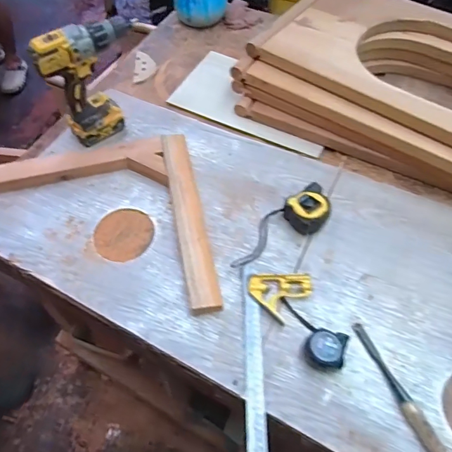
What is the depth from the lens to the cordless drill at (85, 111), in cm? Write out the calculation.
Opposite edges: (87, 23), (87, 147)
Physical span across the line of sight: about 25.9 cm
Span in the image = 147 - 23 = 124 px
Focal length: about 430 px
Distance = focal length * physical span / span in the image = 430 * 25.9 / 124 = 89.8 cm
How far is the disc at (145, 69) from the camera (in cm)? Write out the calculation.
Opposite edges: (138, 50), (138, 83)
Physical span across the line of sight: about 8.9 cm
Span in the image = 83 - 50 = 33 px
Distance = focal length * physical span / span in the image = 430 * 8.9 / 33 = 116.0 cm
